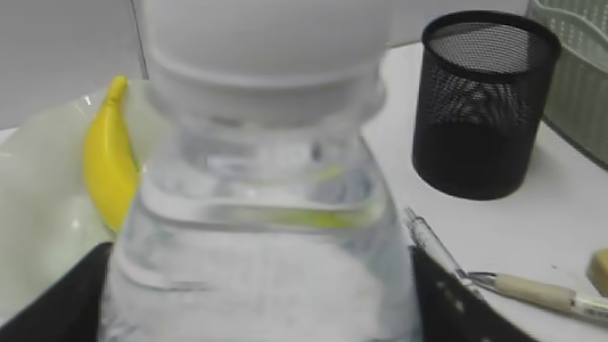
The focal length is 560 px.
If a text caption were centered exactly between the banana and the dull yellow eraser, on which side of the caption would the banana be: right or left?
Left
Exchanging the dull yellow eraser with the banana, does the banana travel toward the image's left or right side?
Right
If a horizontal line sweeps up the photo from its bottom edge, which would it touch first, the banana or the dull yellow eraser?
The dull yellow eraser
